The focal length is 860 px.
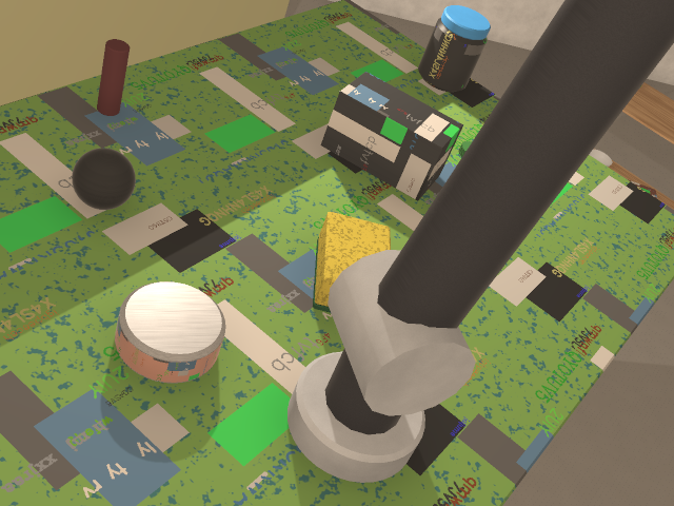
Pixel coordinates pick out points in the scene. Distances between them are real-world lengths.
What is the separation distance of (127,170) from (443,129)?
1.167ft

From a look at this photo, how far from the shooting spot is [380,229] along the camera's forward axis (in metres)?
0.840

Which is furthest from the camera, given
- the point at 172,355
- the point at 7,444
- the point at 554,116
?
the point at 172,355

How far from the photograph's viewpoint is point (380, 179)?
3.191 ft

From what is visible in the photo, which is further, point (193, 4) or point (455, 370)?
point (193, 4)

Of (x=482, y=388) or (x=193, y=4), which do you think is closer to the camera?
(x=482, y=388)

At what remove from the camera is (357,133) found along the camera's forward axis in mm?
956

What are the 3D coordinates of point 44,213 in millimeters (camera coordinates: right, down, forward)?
(-264, -36, 775)

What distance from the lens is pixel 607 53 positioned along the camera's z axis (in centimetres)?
45.6

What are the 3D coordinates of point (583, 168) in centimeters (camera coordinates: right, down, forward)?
(32.6, -11.2, 113.3)

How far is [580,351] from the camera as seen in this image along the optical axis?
0.859 m

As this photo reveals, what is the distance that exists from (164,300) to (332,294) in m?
0.148

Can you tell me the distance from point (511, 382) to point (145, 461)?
0.349 m

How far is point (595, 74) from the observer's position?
1.522 ft

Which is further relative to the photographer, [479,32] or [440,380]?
[479,32]

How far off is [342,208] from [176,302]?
0.887ft

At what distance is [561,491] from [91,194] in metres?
1.408

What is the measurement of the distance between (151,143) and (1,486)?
41.9cm

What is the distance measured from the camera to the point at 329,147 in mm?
982

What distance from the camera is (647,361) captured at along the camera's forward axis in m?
2.259

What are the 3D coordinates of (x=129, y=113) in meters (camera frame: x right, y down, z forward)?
(-0.224, -0.150, 0.923)

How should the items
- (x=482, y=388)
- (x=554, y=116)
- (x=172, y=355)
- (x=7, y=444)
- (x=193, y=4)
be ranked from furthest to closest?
1. (x=193, y=4)
2. (x=482, y=388)
3. (x=172, y=355)
4. (x=7, y=444)
5. (x=554, y=116)

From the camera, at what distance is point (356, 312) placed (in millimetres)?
605
